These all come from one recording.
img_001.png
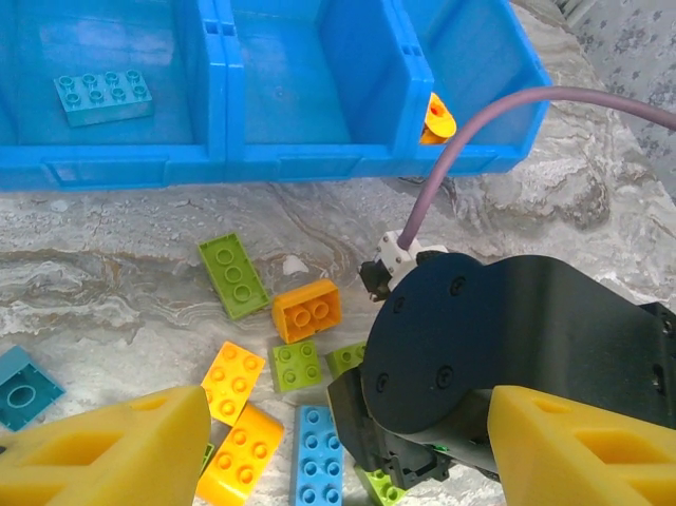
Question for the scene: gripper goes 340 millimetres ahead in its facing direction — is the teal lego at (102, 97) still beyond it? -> No.
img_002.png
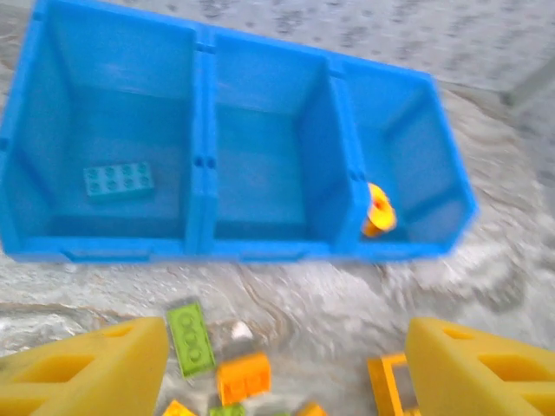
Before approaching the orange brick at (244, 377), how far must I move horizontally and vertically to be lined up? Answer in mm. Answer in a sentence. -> To face the orange brick at (244, 377) head-on, the hand should translate 37 millimetres left and 202 millimetres down.
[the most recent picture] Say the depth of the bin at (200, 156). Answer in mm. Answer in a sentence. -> The z-distance from the camera to the bin at (200, 156) is 294 millimetres.
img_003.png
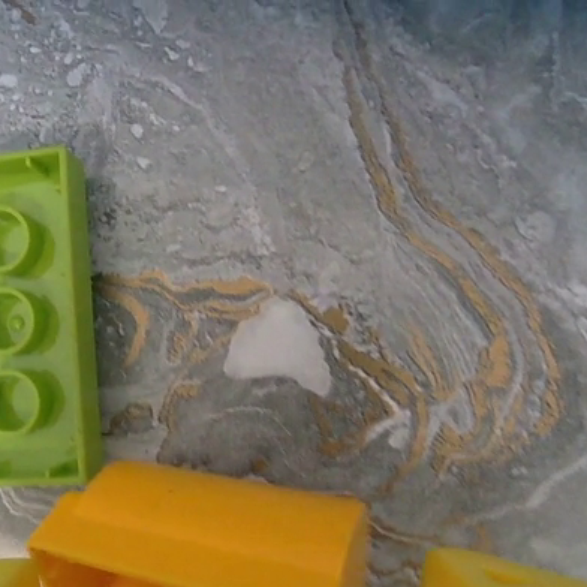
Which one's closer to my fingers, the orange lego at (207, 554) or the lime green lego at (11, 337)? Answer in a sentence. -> Of the lime green lego at (11, 337) and the orange lego at (207, 554), the fingertips are closer to the orange lego.
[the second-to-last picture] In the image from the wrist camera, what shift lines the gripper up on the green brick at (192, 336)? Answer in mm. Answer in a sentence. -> The alignment correction needed for the green brick at (192, 336) in the gripper's frame is 90 millimetres left and 183 millimetres down.
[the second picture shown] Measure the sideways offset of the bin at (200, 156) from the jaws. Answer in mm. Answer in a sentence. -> Centering the tool tip on the bin at (200, 156) calls for a sideways translation of 74 millimetres left.
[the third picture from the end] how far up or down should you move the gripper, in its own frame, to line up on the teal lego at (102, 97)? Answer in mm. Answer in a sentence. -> In the gripper frame, the vertical correction needed to align with the teal lego at (102, 97) is 44 millimetres up.
